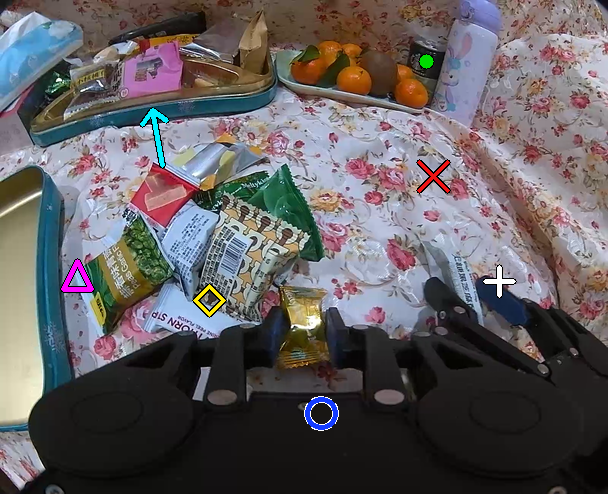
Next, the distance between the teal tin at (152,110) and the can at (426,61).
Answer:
13 inches
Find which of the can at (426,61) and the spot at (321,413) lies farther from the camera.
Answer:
the can at (426,61)
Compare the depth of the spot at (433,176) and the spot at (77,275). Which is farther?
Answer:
the spot at (433,176)
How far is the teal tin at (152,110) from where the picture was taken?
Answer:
8 inches
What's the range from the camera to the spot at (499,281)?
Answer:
8 inches
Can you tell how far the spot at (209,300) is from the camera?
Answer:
6 inches
